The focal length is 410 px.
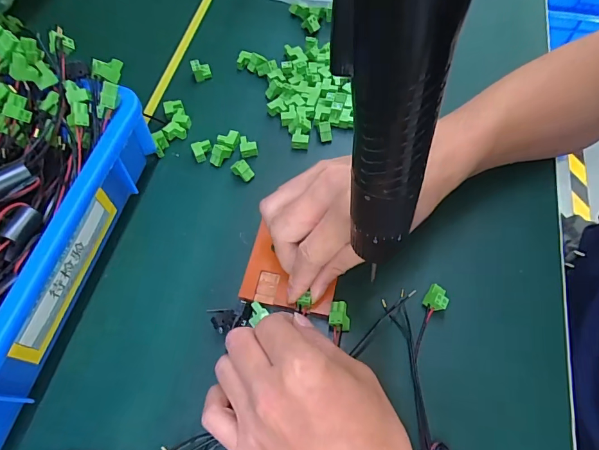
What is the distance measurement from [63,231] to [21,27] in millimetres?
339

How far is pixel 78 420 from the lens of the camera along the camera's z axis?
0.944ft

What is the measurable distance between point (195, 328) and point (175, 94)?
24.0 centimetres

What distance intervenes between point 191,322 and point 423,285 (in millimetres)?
184

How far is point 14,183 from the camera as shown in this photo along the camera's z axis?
0.29 meters

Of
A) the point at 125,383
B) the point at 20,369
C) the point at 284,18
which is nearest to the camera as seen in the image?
the point at 20,369

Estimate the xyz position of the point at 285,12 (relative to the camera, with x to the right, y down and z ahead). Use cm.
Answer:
(-1.6, -24.5, 46.8)

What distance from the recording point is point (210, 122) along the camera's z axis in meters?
0.40

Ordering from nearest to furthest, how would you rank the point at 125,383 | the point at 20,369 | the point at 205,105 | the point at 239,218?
the point at 20,369, the point at 125,383, the point at 239,218, the point at 205,105

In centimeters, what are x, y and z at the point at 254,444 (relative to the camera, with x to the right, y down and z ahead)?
(-2.6, 12.5, 23.1)

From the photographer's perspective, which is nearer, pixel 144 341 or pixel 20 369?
pixel 20 369

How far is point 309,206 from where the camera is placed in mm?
276

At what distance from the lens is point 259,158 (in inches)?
15.03

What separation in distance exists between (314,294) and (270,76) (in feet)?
0.79

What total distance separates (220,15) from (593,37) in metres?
0.36

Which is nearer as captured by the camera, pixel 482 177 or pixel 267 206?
pixel 267 206

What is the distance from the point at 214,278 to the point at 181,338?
53 mm

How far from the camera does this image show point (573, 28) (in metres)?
0.86

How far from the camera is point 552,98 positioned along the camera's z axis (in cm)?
32.0

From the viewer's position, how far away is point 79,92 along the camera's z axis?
0.32 metres

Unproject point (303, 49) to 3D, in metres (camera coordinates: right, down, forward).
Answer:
(0.004, -0.187, 0.434)

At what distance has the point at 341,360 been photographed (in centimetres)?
24.4
